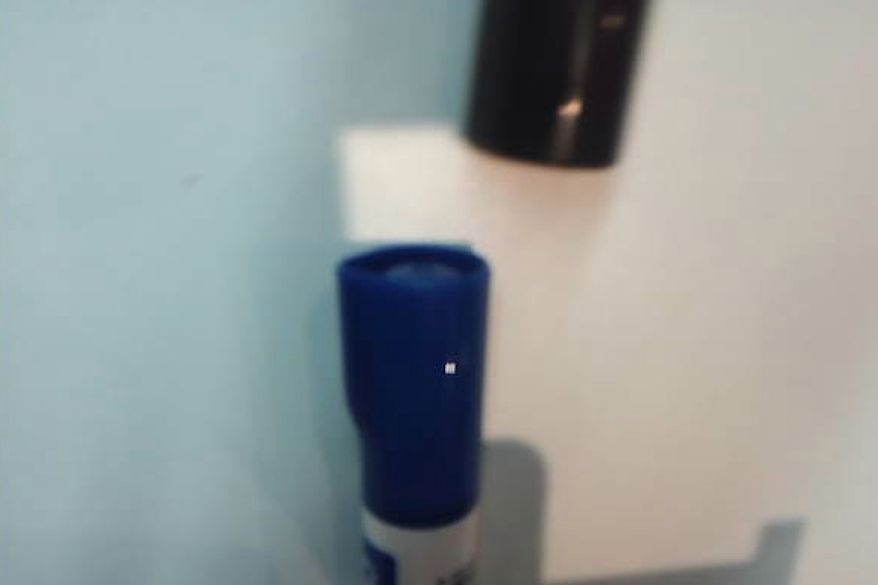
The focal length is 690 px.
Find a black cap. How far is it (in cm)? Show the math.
Pixel: (553, 67)
Edges: (476, 64), (628, 86)
Span in pixels = √((628 - 476)² + (86 - 64)²) = 154 px
Physical span ≈ 1.6 cm
Depth = focal length × physical span / span in pixels = 690 × 1.6 / 154 = 7.2 cm
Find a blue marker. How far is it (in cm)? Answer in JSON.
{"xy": [412, 300], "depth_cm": 7.2}
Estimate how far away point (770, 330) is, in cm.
9.8
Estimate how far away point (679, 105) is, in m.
0.083
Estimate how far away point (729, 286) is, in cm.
9.4
